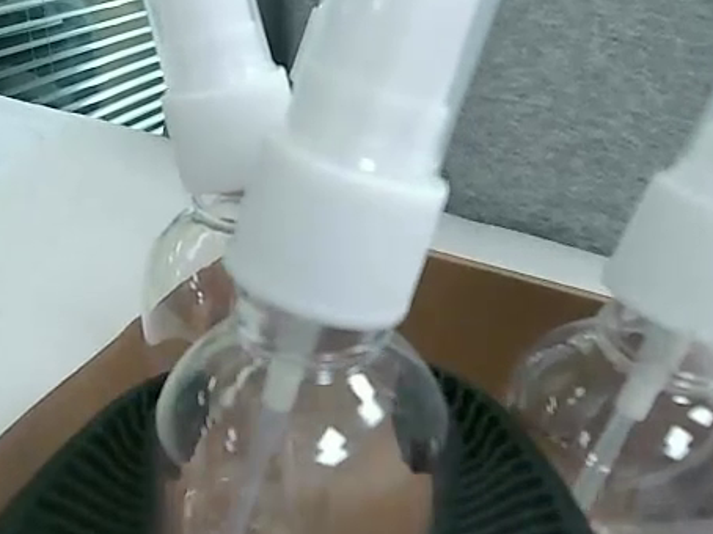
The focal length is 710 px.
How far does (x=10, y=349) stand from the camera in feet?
0.799

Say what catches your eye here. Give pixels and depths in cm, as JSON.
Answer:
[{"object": "spray-topped bottle", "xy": [310, 404], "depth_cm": 9.6}]

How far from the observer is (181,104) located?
11.6 cm

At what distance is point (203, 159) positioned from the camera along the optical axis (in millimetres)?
119

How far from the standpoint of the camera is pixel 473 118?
1.123 feet

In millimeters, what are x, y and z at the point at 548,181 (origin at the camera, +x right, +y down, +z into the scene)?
(88, -39, 331)

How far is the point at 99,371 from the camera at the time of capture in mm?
169

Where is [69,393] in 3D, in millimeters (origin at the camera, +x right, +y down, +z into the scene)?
(-66, 29, 161)

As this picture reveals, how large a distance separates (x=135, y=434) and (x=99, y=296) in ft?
0.599

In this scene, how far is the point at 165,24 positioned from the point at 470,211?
260 mm

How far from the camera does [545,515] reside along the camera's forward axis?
9.0 centimetres

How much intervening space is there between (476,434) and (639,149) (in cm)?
23.6

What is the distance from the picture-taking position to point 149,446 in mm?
103

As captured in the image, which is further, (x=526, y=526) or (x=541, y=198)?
(x=541, y=198)

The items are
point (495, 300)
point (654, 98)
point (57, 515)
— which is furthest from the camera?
point (654, 98)

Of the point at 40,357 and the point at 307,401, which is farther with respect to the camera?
the point at 40,357

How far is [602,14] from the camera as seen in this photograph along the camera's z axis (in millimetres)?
296

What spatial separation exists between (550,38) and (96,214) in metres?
0.217
